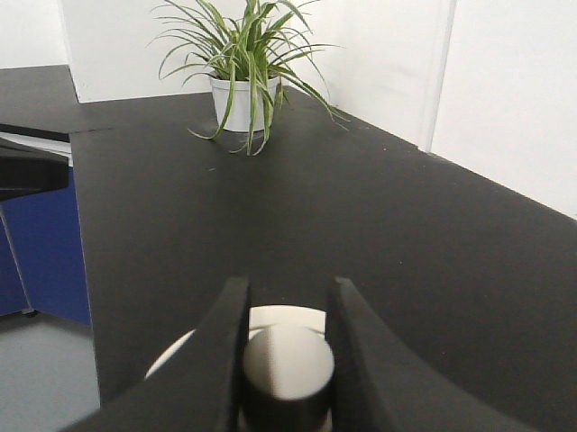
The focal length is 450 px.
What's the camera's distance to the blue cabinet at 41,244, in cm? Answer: I'd say 131.6 cm.
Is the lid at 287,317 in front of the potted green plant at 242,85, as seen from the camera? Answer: Yes.
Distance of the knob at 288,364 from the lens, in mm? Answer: Depth: 103 mm.
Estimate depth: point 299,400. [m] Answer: That's 0.097 m.
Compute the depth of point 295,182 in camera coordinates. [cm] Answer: Looks like 85.2 cm.
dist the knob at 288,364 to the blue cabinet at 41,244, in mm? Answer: It comes to 1419 mm.
